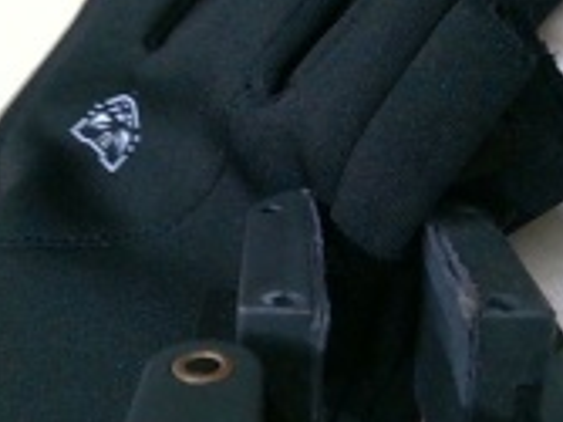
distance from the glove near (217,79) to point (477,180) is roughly 49 mm
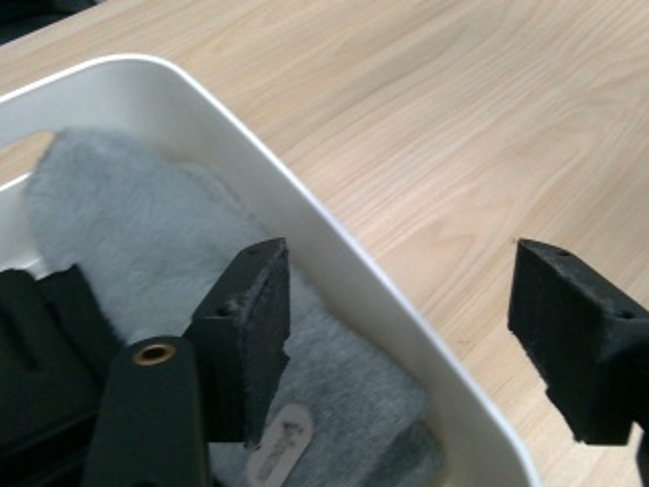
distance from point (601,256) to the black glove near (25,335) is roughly 312 mm
